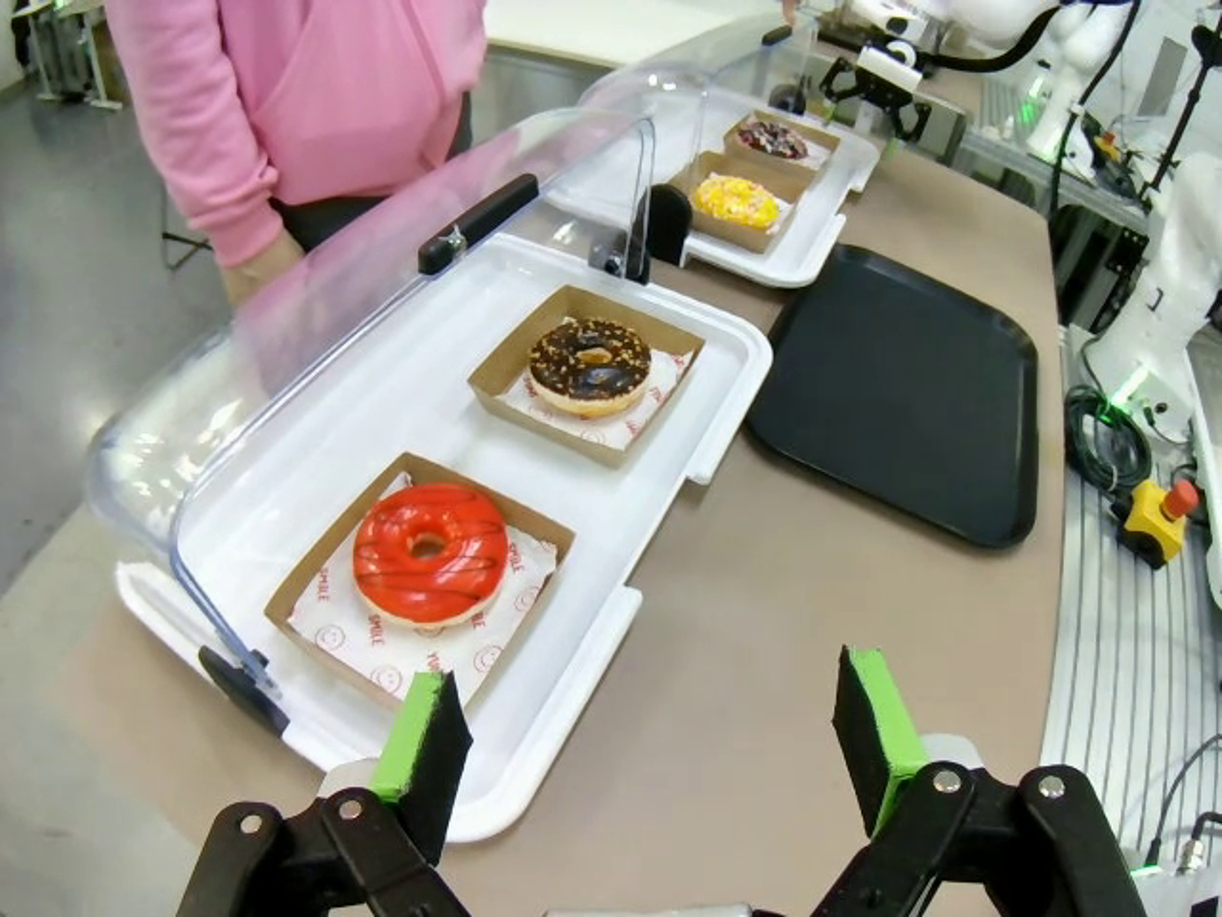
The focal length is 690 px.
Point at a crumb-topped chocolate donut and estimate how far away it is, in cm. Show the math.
Location: (592, 362)
Edge pixels: (529, 367), (650, 367)
Apparent size = 650 − 529 = 121 px
Real size ≈ 9.2 cm
Distance from the camera = focal length × real size / apparent size = 690 × 9.2 / 121 = 52.5 cm
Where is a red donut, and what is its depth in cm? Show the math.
Location: (430, 553)
Edge pixels: (354, 554), (506, 554)
Apparent size = 506 − 354 = 152 px
Real size ≈ 9.2 cm
Distance from the camera = focal length × real size / apparent size = 690 × 9.2 / 152 = 41.8 cm
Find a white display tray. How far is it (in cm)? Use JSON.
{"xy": [392, 396], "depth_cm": 52.2}
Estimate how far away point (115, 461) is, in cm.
24.3
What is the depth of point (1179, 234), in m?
0.659
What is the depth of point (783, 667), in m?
0.412
